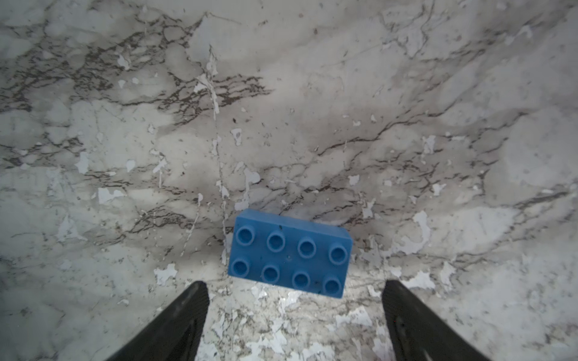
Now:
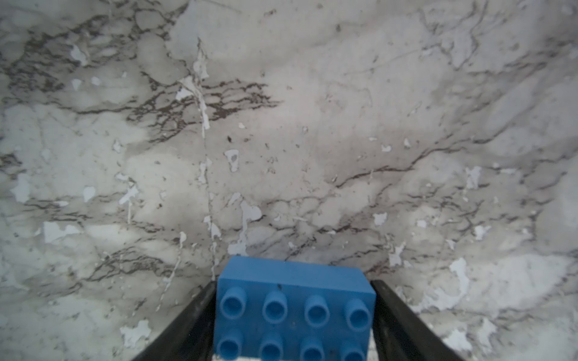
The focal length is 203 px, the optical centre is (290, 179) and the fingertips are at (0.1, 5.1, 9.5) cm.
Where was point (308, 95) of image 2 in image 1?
[293, 84]
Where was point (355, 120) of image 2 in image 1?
[331, 102]
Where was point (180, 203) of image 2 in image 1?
[198, 171]
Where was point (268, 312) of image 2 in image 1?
[270, 244]
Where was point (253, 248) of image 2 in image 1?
[254, 205]
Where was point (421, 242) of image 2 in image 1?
[388, 198]
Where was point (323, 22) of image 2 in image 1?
[304, 28]
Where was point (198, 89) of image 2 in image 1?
[210, 83]
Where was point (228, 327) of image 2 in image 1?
[240, 253]
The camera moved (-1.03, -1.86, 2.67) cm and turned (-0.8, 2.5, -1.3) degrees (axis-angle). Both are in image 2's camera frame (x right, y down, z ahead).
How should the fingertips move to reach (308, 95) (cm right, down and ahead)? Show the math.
In image 1: (293, 84)
Lens distortion: small
Without the rotation = (293, 84) rotated by (0.8, -2.5, 1.3) degrees = (286, 81)
Disparity in x = 286 − 308 = -22 px
Pixels from centre = 286 − 290 = -4 px
Depth = (focal length × move right − pixels from centre × move ahead) ÷ disparity = (203 × (-1.03) − (-4) × 2.67) ÷ (-22) = (-209.09 − (-10.68)) ÷ (-22) = -198.41 ÷ (-22) = 9.0 cm
Right of the camera ≈ 0.8 cm
Down from the camera ≈ -3.5 cm
From the fingertips = (right, down, depth) − fingertips = (0.8, -3.5, 9.0) − (0.1, 5.1, 9.5) = (0.7, -8.6, -0.5) cm
Between the fingers? no
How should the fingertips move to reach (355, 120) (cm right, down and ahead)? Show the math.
In image 1: (331, 102)
Lens distortion: small
Without the rotation = (331, 102) rotated by (0.8, -2.5, 1.3) degrees = (324, 100)
Disparity in x = 324 − 355 = -31 px
Pixels from centre = 324 − 290 = 34 px
Depth = (focal length × move right − pixels from centre × move ahead) ÷ disparity = (203 × (-1.03) − 34 × 2.67) ÷ (-31) = (-209.09 − 90.78) ÷ (-31) = -299.87 ÷ (-31) = 9.7 cm
Right of the camera ≈ 3.1 cm
Down from the camera ≈ -2.6 cm
From the fingertips = (right, down, depth) − fingertips = (3.1, -2.6, 9.7) − (0.1, 5.1, 9.5) = (3.0, -7.7, 0.2) cm
Between the fingers? no
